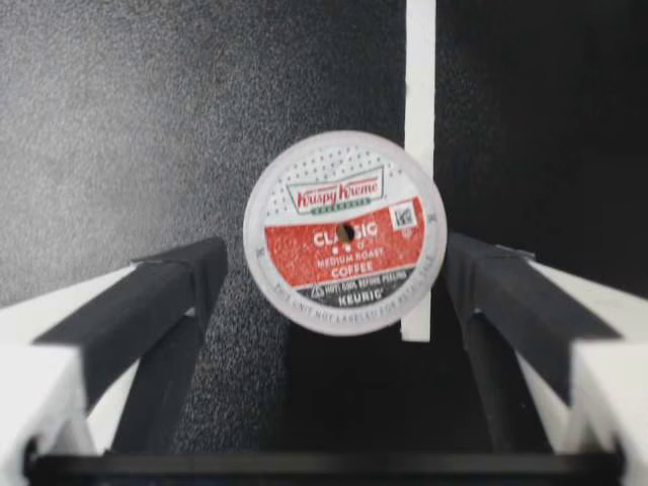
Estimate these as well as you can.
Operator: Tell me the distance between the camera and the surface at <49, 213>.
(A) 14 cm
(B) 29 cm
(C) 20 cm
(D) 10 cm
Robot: C
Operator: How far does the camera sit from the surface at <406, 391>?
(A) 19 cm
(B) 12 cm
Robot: A
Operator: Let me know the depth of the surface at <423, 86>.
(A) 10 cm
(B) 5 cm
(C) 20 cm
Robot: C
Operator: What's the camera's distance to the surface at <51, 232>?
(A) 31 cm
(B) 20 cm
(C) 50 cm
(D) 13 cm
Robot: B
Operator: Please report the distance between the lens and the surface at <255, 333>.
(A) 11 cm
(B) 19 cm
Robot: B
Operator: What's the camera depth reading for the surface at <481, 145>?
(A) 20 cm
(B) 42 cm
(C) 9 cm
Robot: A
